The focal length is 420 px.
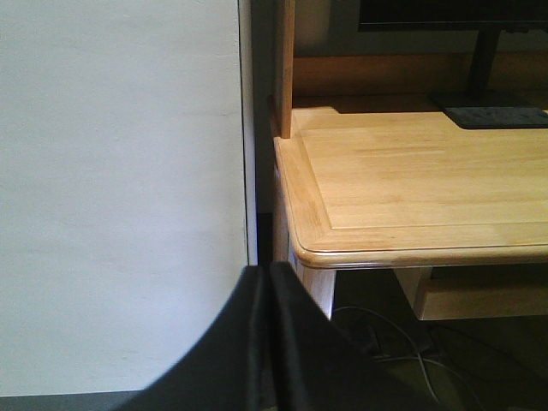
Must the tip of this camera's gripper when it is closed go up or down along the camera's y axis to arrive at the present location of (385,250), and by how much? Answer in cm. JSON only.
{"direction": "down", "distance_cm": 3.6}

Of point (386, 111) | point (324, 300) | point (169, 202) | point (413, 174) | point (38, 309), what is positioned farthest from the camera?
point (38, 309)

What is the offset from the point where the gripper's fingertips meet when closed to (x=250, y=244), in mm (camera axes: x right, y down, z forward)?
(-28, 78, 691)

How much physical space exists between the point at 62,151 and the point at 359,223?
49.0 centimetres

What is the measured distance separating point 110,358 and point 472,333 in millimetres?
1041

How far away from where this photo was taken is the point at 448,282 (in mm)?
492

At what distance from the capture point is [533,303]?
505mm

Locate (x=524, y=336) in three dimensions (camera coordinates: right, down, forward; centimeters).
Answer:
(78.0, 44.6, 129.0)

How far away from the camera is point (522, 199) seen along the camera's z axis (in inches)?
20.95

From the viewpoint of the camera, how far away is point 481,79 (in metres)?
0.831

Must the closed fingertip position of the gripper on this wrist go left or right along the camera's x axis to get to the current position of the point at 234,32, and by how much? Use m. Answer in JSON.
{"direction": "left", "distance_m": 0.045}

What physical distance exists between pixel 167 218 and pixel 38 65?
31.6cm

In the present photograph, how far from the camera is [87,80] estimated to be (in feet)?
2.083

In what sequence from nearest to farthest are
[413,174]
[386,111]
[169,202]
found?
1. [413,174]
2. [169,202]
3. [386,111]

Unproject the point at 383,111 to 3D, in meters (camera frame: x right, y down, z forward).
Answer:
(0.224, -0.145, 0.807)

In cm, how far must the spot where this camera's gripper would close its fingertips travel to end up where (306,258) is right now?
33.4

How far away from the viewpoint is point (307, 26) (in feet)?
2.783

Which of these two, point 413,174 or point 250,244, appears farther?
point 250,244

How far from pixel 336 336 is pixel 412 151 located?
2.024 ft

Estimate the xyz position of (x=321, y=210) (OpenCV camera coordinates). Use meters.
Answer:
(0.069, 0.027, 0.517)

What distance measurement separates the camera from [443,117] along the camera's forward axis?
776mm

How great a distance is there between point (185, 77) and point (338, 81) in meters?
0.367

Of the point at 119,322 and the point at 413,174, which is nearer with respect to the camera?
the point at 413,174

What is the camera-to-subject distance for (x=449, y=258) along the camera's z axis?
0.450 metres

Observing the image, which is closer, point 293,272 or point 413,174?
point 293,272

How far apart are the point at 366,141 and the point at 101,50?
42.6 centimetres

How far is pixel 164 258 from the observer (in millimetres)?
813
